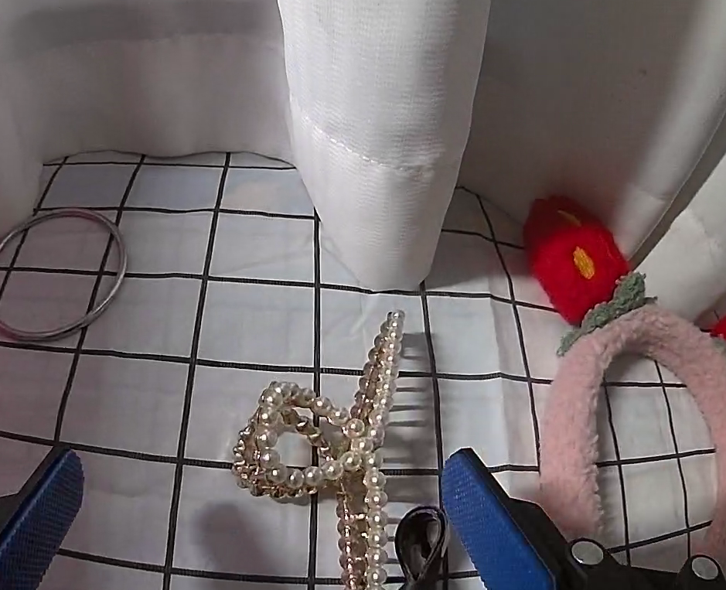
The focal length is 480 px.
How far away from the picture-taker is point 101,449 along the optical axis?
0.468 feet

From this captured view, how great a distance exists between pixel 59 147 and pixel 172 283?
0.12 metres

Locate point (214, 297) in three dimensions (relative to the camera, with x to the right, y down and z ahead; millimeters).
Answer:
(-60, 1, 188)

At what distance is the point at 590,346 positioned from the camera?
0.19 m

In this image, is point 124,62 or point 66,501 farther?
point 124,62

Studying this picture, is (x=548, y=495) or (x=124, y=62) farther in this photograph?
(x=124, y=62)

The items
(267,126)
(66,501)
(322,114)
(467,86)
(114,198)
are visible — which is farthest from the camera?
(267,126)

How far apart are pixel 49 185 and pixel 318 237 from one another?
0.14m

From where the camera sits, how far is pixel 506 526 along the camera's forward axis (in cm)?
8.4

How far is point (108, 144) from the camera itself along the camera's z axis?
0.22 meters

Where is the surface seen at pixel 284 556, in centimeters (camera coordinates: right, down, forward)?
(-2.2, 8.6, 13.9)

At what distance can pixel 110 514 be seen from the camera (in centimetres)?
13.1

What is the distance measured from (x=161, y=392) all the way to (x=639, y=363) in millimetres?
231

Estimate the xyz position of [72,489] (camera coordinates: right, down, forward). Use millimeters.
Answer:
(-65, 45, 88)

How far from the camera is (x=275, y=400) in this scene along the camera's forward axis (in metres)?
0.13

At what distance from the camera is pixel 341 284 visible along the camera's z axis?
0.675 feet

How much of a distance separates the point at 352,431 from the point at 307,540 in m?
0.04

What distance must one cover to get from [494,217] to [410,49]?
152mm

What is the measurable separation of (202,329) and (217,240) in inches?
1.85

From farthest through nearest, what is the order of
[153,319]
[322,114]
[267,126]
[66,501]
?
[267,126]
[153,319]
[322,114]
[66,501]

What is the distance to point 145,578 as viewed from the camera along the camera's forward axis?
0.401ft

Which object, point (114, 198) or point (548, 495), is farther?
point (114, 198)

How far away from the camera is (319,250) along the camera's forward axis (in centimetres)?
21.4
